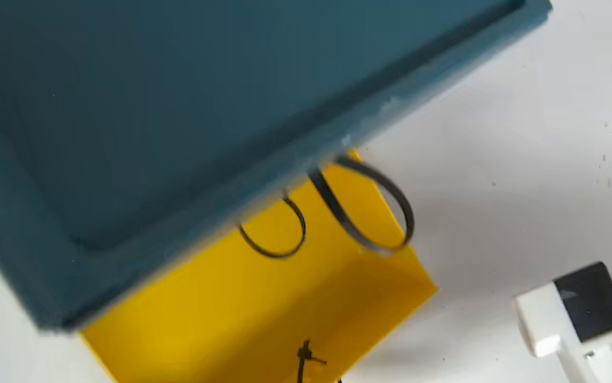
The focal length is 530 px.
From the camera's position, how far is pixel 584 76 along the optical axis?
0.532 m

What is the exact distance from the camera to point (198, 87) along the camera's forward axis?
14.0 centimetres

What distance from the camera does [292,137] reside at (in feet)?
0.480

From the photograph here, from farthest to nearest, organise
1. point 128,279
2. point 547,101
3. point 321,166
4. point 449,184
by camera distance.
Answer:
point 547,101
point 449,184
point 321,166
point 128,279

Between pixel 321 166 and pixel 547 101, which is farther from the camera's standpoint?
pixel 547 101

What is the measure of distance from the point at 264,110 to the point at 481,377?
34.6cm

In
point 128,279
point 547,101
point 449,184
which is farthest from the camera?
point 547,101

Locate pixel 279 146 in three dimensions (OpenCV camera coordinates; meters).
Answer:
(-0.006, -0.010, 0.144)

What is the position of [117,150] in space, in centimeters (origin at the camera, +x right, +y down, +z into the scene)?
(-4.2, -0.8, 12.9)

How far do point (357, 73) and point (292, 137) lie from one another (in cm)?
2.9

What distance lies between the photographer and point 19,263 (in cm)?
11.6

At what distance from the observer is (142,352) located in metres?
0.325

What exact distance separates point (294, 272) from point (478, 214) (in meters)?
0.177

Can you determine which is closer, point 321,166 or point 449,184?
point 321,166

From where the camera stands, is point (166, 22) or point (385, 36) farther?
point (385, 36)

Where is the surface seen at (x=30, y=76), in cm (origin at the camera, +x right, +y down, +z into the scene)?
(-5.9, -2.2, 12.7)

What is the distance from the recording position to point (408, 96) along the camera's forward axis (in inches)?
6.44

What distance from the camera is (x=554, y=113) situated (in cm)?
50.4

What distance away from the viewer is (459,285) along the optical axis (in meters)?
0.421

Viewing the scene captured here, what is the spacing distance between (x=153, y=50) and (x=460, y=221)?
34.6 centimetres

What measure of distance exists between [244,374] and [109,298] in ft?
0.781

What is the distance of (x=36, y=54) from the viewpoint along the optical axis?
0.420 feet
